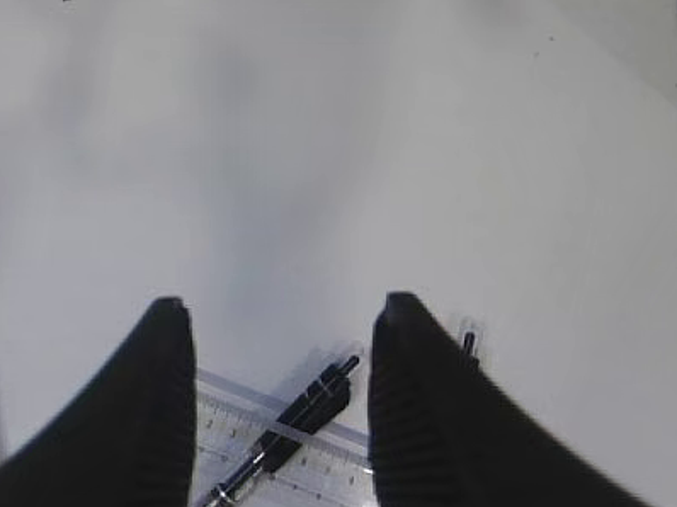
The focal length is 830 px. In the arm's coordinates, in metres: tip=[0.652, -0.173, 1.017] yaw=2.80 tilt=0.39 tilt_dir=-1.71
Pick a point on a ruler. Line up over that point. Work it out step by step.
Ruler: pixel (324, 482)
Spot straight below the gripper: (311, 182)
Offset right in the image ~ 0.005 m
Offset up in the image ~ -0.120 m
Image right, in the arm's axes = (cos(yaw), sin(yaw)) = (cos(2.80), sin(2.80)) = (-0.942, 0.335)
Image up, in the arm's axes = (-sin(yaw), cos(yaw)) = (-0.335, -0.942)
Move = offset right * image right + offset up * image up = 0.005 * (-0.942, 0.335) + (-0.120) * (-0.335, -0.942) = (0.035, 0.115) m
New position = tip + move = (0.652, -0.173) + (0.035, 0.115) = (0.687, -0.058) m
Length of the move = sqrt(0.035**2 + 0.115**2) = 0.120 m
Lined up already (within 0.02 m)? 0.120 >= 0.02, so no
